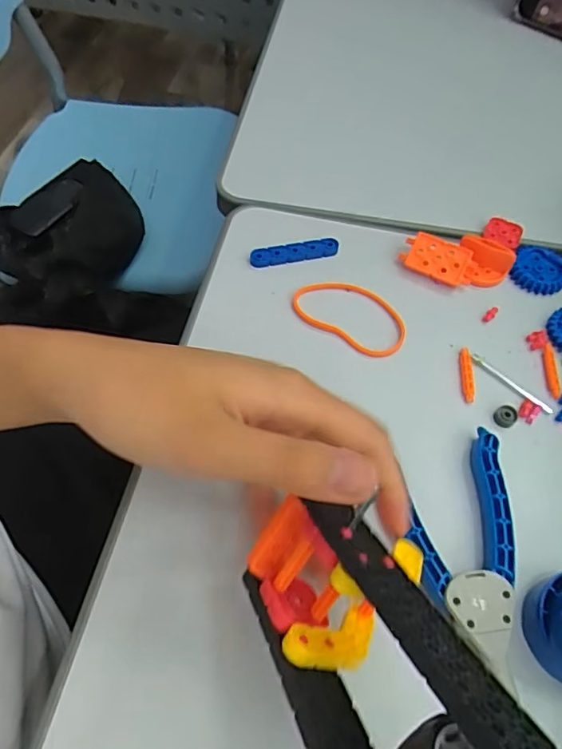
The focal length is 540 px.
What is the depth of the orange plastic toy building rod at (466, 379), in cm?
32.5
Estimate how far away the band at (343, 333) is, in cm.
34.4
